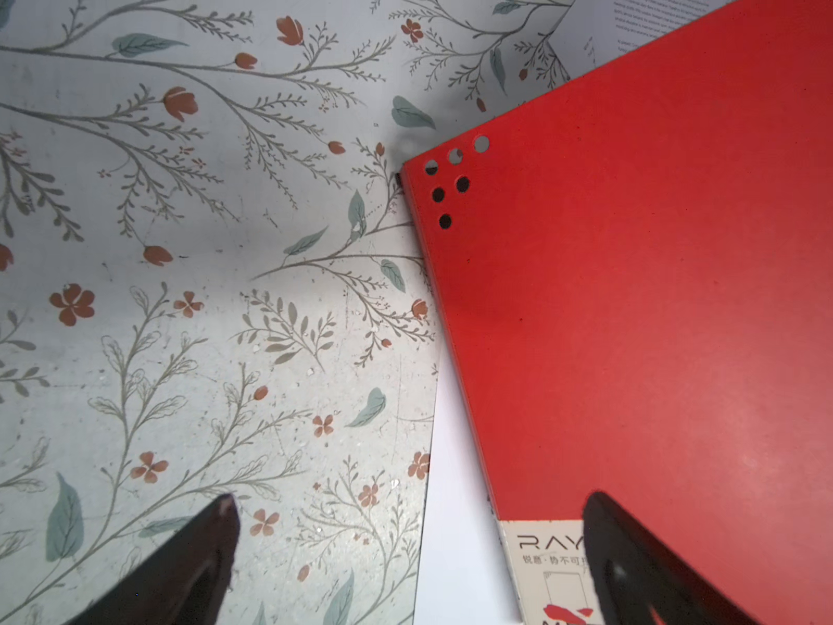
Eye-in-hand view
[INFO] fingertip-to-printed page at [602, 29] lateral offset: 17 cm right.
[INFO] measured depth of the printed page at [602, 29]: 31 cm.
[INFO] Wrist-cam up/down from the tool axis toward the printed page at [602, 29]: Up.
